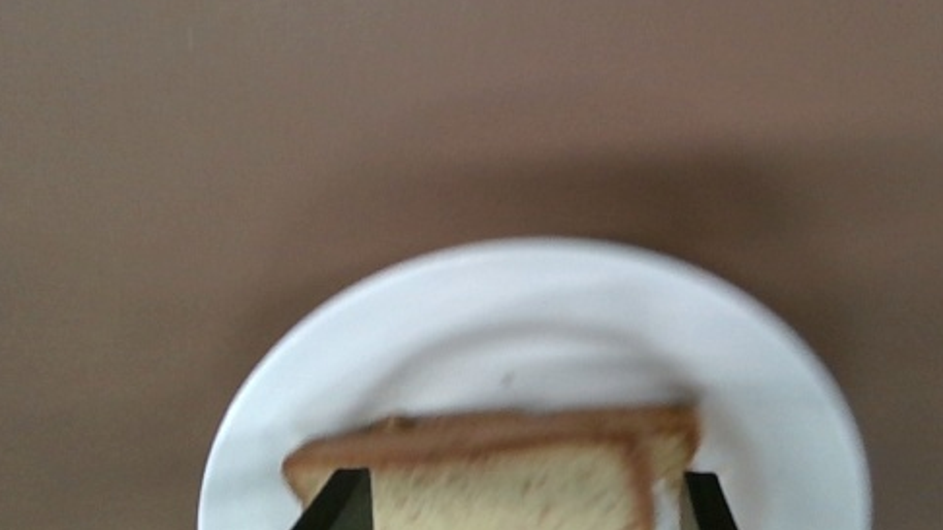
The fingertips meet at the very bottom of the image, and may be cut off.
(1) In the wrist camera image, does the gripper need to move up or down to point straight at the round white plate @ (x=538, y=319)?
[A] down
[B] up
Solution: B
(2) Would the hand remain short of the round white plate @ (x=538, y=319) following a 20 cm forward move along its axis?
[A] Yes
[B] No
Solution: B
